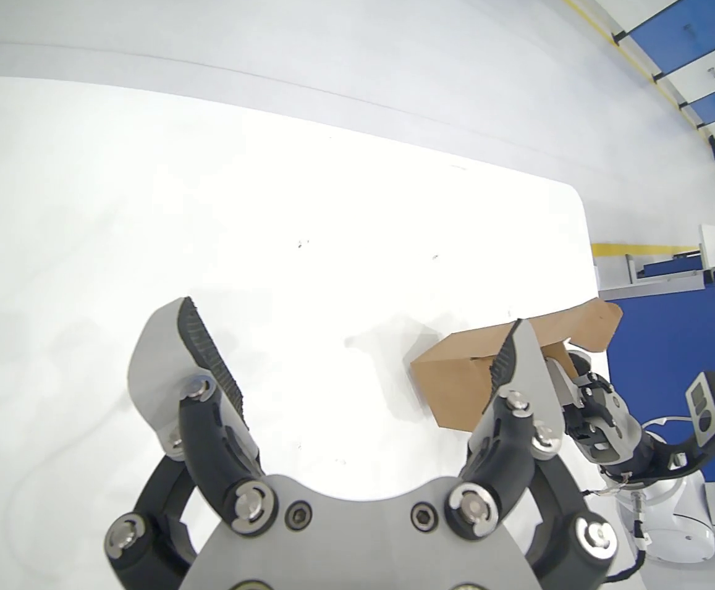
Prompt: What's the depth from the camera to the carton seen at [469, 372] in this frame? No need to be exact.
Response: That's 27 centimeters.

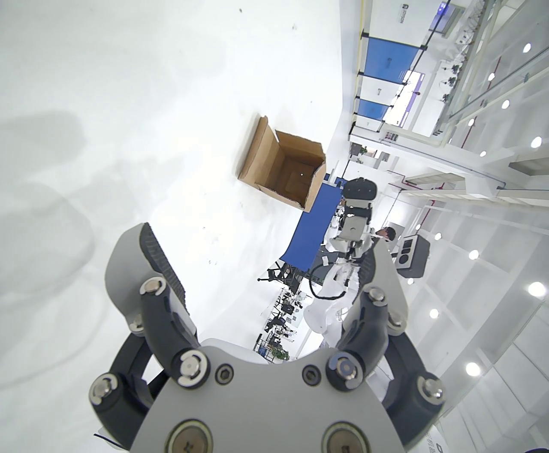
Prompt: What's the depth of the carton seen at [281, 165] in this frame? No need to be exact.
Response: That's 35 centimeters.

